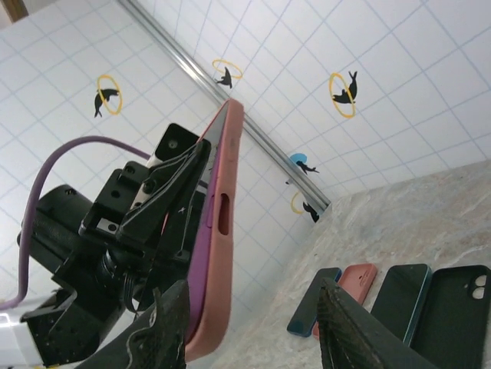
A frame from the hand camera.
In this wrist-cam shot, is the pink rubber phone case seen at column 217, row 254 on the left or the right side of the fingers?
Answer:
left
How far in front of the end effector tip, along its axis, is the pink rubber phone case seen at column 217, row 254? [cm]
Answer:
2 cm
